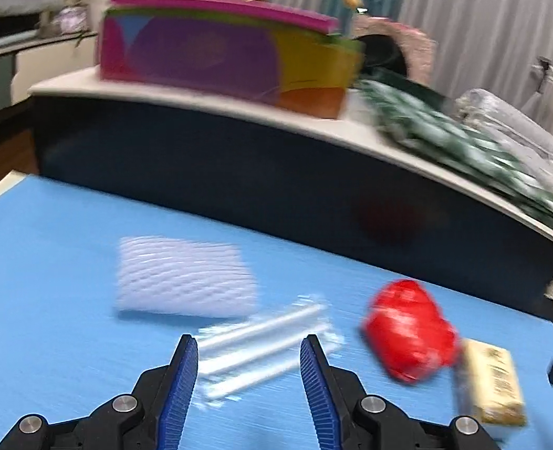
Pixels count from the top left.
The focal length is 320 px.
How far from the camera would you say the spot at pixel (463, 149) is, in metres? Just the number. 0.239
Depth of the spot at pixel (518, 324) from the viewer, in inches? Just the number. 10.4
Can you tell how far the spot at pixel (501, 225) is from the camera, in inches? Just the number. 9.4
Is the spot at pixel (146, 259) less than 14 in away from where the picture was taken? Yes.
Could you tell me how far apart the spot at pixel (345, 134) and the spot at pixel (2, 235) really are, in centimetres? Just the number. 28.9
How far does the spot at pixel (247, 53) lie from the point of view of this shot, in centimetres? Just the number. 23.5
